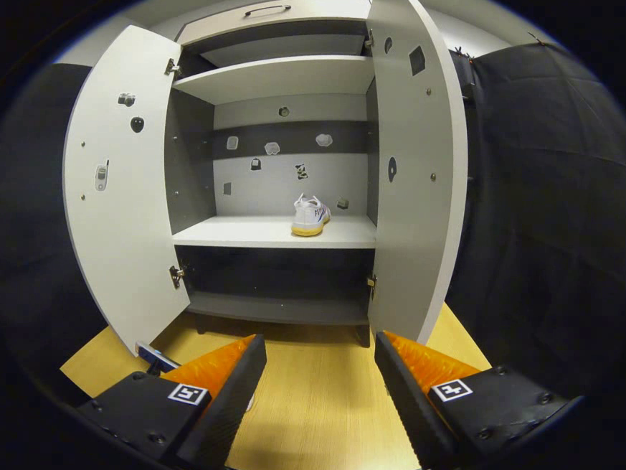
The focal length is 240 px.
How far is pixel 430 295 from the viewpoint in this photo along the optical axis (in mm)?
188

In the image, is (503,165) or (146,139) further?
(503,165)

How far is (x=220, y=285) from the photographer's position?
62.6cm

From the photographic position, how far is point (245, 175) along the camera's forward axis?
2.259ft

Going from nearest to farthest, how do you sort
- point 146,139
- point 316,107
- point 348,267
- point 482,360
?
point 146,139, point 482,360, point 316,107, point 348,267

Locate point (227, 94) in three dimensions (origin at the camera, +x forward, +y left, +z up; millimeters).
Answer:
(512, 247, 459)

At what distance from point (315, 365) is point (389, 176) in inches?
19.22

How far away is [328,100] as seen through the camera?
0.59 m

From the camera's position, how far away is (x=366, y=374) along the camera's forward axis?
0.42 metres

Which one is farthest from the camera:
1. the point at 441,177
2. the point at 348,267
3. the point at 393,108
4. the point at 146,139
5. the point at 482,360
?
the point at 348,267

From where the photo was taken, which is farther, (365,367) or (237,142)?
(237,142)

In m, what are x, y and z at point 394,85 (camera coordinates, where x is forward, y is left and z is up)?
(0.249, -0.115, 0.243)

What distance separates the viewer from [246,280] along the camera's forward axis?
26.21 inches

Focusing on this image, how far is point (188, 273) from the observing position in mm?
536

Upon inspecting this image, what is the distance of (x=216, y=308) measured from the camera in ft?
1.67

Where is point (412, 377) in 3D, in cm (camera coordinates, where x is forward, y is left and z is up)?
(8.0, -4.6, -7.5)

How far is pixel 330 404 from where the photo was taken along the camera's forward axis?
0.34 m

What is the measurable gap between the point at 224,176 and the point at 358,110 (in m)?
0.49

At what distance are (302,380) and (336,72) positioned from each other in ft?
2.64

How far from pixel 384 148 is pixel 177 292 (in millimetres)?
564

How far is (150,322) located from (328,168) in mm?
651

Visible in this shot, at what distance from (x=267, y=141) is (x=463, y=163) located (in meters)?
0.63
